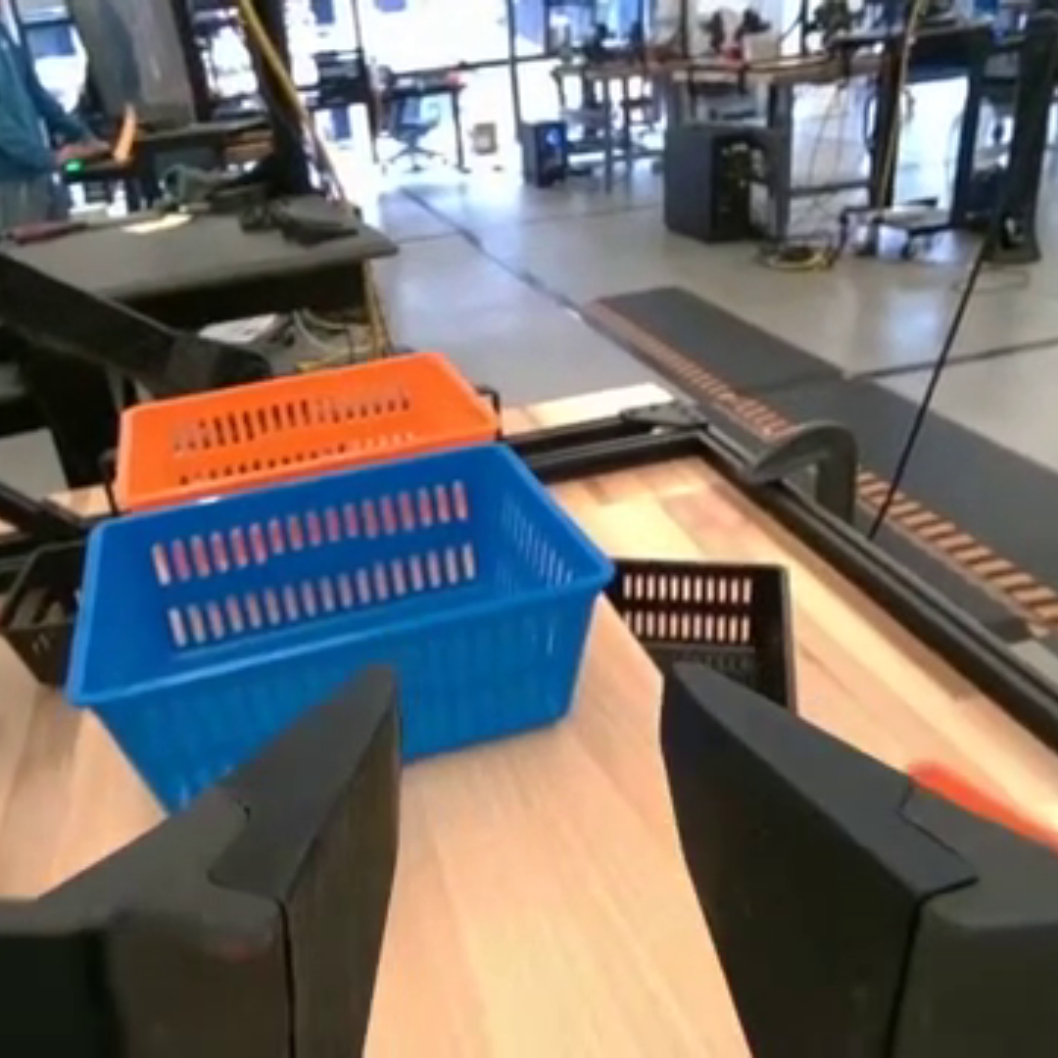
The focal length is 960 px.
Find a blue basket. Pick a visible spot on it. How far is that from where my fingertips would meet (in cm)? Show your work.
Where the fingertips would meet: at (545, 697), depth ≈ 10.9 cm
Blue basket: at (412, 562), depth ≈ 37.6 cm
Forward = object depth - fingertip depth = 37.6 - 10.9 = 26.7 cm
Right of the fingertips ≈ -2.6 cm
Down from the fingertips ≈ -0.8 cm
Distance = sqrt(forward^2 + right^2 + down^2) = sqrt(26.7^2 + (-2.6)^2 + (-0.8)^2) = 26.8 cm
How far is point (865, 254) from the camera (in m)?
4.452
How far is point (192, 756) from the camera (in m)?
0.265
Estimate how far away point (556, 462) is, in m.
0.799
